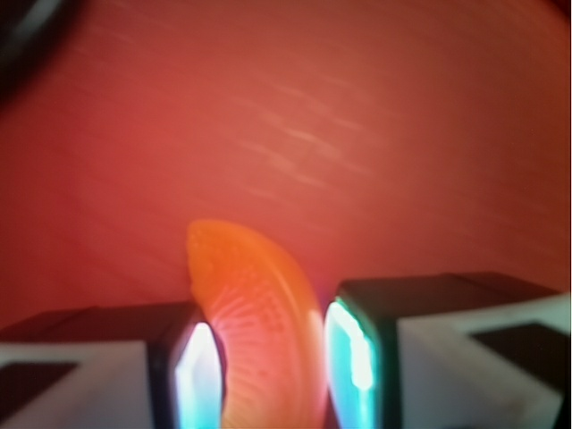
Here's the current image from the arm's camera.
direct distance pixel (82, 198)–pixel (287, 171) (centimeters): 5.5
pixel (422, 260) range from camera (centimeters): 7.8
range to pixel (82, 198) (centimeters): 7.6
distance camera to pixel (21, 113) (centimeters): 7.7
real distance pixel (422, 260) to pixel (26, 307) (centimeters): 10.7
